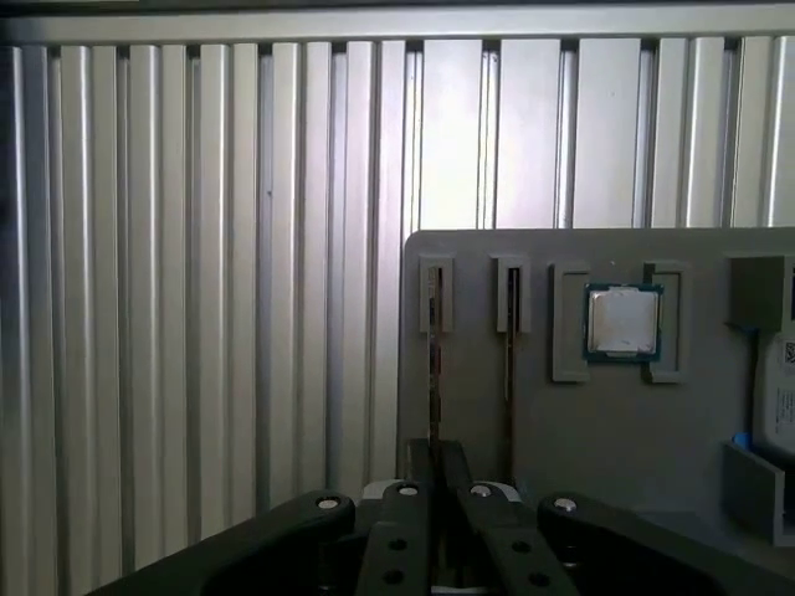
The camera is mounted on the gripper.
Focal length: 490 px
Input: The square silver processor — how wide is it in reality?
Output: 3.2 centimeters
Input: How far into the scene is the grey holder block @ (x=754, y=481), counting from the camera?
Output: 22.1 centimeters
